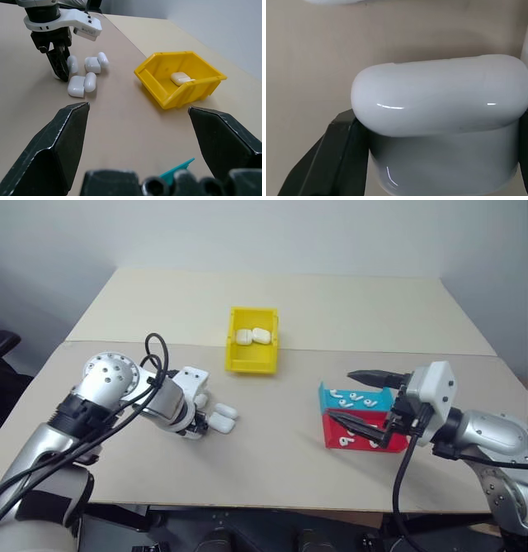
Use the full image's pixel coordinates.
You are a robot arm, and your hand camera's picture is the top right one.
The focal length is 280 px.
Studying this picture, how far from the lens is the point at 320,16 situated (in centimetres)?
9.2

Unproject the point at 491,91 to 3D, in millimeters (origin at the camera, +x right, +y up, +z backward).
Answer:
(25, 2, -73)

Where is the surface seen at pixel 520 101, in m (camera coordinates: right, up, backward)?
(0.033, -0.001, -0.074)

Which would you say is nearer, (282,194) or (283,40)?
(282,194)

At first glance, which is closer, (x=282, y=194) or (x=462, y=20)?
(x=282, y=194)

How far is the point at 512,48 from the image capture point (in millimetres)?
88

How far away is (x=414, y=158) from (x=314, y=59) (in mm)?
47

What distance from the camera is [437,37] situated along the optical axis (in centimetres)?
9.0

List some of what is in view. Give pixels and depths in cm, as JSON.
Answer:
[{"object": "white case", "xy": [442, 120], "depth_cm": 7.5}]

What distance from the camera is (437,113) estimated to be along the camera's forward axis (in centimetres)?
7.4

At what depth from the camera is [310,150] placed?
2.83 inches

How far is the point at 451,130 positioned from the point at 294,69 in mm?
58

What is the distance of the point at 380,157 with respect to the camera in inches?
3.53

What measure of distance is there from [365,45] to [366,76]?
1.7cm

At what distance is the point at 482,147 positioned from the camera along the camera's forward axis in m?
0.08

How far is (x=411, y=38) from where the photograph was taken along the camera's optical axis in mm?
90
